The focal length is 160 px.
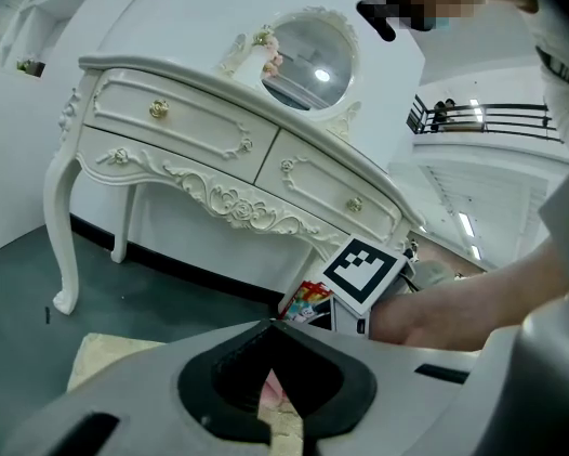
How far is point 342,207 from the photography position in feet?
1.11

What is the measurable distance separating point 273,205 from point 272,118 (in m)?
0.16

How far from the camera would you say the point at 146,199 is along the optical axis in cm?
58.1

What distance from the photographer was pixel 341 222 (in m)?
0.35

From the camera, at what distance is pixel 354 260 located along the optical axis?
148mm

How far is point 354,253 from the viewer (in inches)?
6.01

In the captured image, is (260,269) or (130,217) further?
(260,269)

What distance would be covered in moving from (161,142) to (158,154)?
0.070 ft

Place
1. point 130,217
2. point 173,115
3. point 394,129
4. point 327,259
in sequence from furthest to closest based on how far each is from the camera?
point 394,129 → point 130,217 → point 327,259 → point 173,115

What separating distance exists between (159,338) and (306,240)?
0.62 metres

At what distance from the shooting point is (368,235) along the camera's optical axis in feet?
1.20

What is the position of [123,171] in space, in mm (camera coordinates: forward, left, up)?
(204, 281, 107)

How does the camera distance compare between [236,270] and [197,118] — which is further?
[236,270]

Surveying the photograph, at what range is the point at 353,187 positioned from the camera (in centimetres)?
32.8

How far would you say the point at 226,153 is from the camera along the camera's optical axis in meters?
0.26

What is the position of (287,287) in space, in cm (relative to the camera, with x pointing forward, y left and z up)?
(91.8, -1.9, -35.0)

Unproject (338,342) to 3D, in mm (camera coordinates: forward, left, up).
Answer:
(75, -30, -61)

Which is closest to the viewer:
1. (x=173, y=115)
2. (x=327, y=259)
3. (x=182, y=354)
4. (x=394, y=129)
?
(x=182, y=354)

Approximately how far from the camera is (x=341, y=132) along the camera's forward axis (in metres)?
0.67

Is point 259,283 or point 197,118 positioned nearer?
point 197,118

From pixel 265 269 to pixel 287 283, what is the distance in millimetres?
167

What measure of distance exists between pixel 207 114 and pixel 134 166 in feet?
0.51

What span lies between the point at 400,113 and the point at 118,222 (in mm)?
1504
